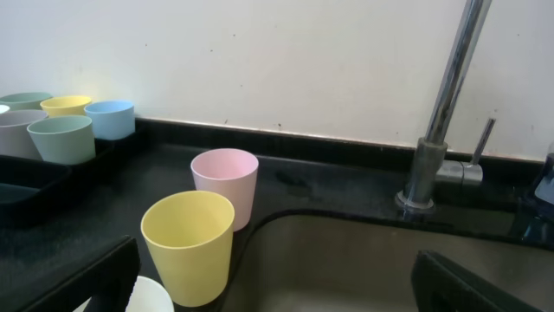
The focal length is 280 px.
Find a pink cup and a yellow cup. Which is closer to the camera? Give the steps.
Pink cup: pixel (223, 167), depth ≈ 35.7 cm
Yellow cup: pixel (187, 221), depth ≈ 27.5 cm
Comparison: 27.5 < 35.7
Closer to the camera: yellow cup
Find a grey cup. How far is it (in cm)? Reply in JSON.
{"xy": [16, 142], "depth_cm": 40.6}
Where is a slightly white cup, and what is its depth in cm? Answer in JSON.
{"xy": [149, 300], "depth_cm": 25.3}
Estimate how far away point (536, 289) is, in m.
0.34
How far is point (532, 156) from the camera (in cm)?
45.6
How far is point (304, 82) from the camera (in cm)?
46.8
